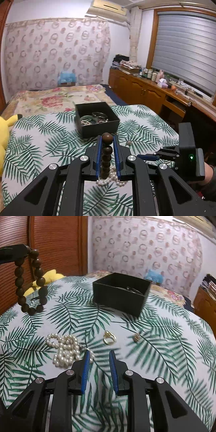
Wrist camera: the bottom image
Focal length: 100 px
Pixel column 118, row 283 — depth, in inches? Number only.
12.7

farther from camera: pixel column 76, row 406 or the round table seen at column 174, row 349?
round table seen at column 174, row 349

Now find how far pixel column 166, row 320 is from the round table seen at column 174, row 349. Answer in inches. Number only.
3.4

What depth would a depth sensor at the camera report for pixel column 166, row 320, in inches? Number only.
9.2

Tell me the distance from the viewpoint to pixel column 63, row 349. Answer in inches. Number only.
6.3

